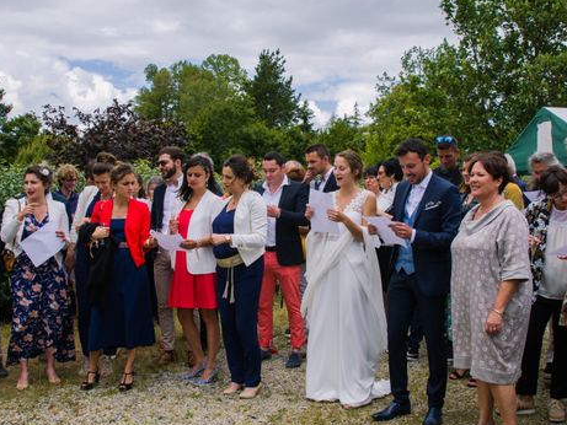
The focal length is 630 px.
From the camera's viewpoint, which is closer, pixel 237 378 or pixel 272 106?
pixel 237 378

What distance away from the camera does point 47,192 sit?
648 cm

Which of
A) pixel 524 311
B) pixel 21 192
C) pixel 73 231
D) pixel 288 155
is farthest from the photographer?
pixel 288 155

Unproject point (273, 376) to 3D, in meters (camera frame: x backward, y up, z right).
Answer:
(-6.38, -1.67, -0.10)

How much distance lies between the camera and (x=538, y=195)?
646 cm

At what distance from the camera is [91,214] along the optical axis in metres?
6.40

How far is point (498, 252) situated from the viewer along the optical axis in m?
4.09

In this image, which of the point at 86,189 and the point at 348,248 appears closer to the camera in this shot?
the point at 348,248

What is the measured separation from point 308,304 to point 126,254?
6.01 ft

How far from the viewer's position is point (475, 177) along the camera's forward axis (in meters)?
4.17

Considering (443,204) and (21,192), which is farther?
(21,192)

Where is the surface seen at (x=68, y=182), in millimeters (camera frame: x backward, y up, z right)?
(-7630, 362, -2579)

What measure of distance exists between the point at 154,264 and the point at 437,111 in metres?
13.3

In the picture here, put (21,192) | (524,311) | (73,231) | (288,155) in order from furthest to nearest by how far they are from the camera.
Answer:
(288,155) → (21,192) → (73,231) → (524,311)

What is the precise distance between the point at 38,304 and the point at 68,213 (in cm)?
112

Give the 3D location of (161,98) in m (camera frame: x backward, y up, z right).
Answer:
(-76.16, 13.72, -14.65)

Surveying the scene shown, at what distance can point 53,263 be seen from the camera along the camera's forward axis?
6358 millimetres

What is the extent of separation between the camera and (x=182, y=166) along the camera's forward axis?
6.79 m

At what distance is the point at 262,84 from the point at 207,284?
57.2 meters

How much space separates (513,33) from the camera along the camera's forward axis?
17.3 m

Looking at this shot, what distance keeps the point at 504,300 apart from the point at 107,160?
200 inches

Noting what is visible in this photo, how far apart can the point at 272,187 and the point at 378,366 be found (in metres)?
2.30

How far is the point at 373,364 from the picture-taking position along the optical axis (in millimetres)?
5700
